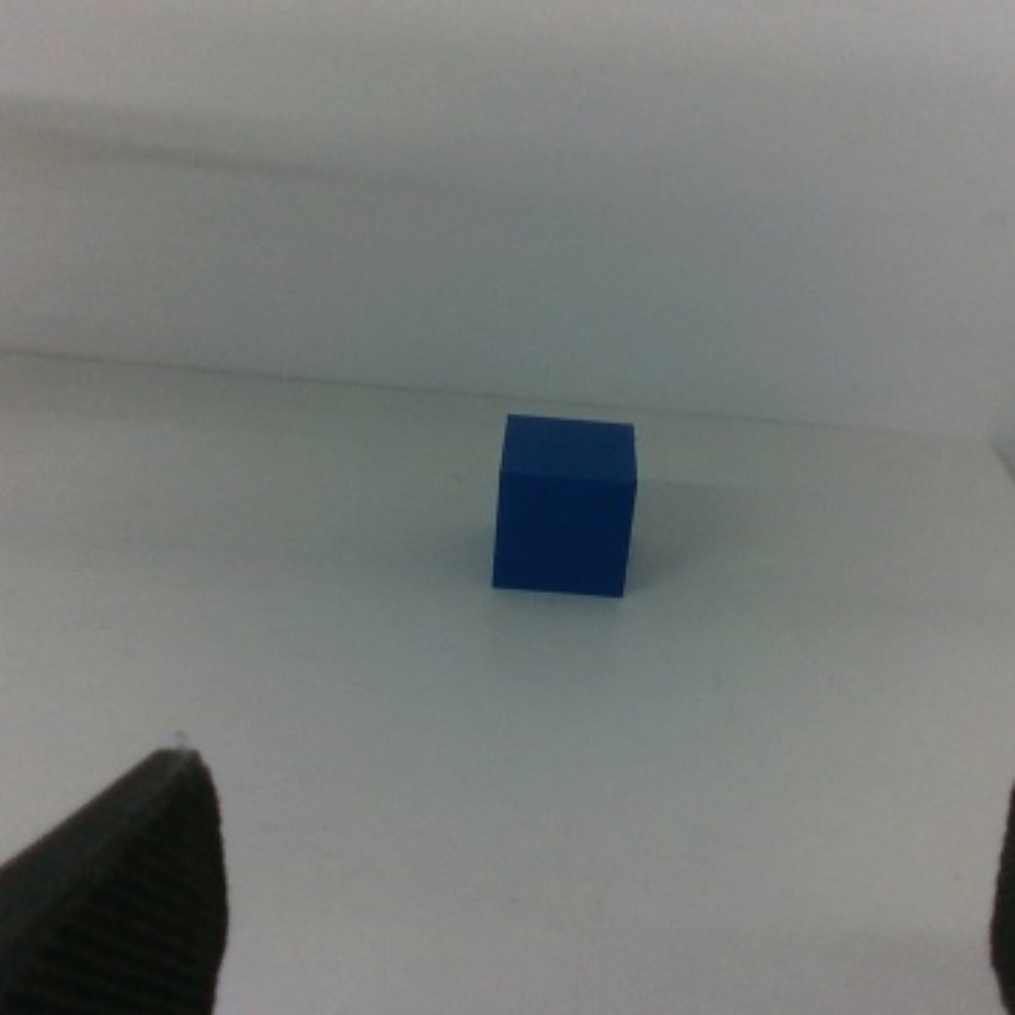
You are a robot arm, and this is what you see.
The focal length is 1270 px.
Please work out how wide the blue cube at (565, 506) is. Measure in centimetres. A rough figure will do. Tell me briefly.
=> Close to 5 cm.
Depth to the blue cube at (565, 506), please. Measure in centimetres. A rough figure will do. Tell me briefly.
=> Depth: 47 cm.
